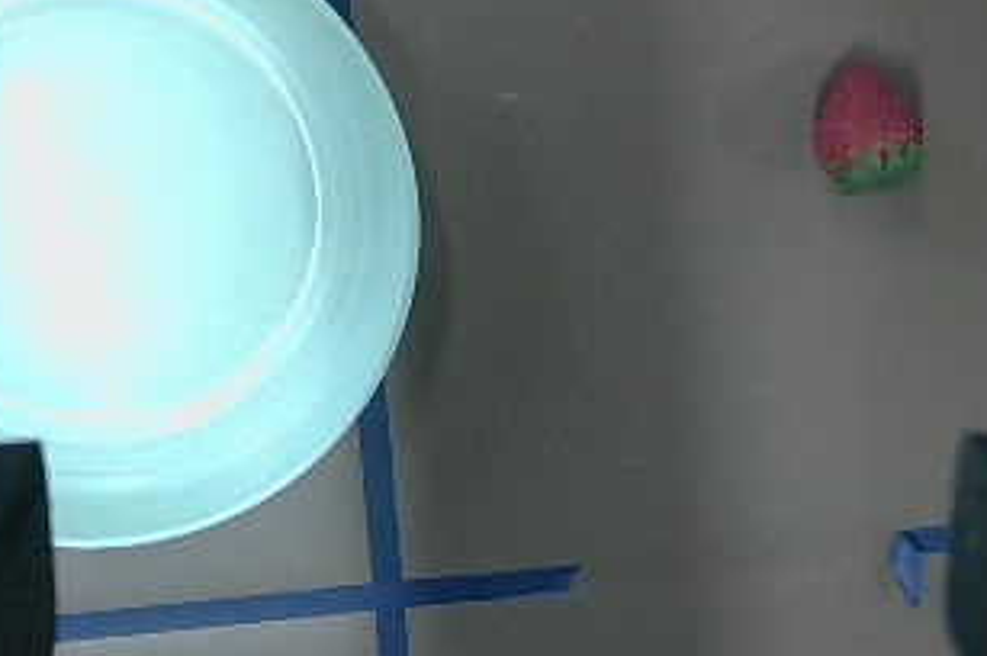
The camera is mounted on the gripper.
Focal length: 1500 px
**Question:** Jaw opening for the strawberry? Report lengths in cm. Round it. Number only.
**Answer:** 3

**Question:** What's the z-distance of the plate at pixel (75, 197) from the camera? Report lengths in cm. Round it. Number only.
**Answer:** 45

